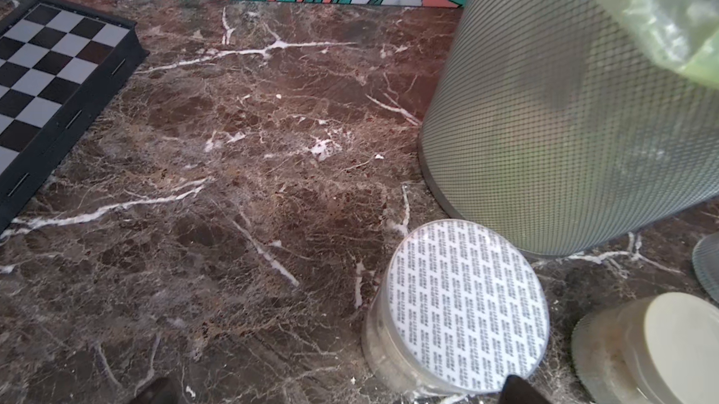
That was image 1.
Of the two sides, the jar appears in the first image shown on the right.
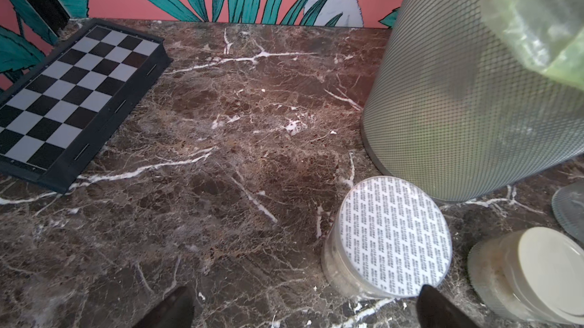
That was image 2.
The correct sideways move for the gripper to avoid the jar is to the left.
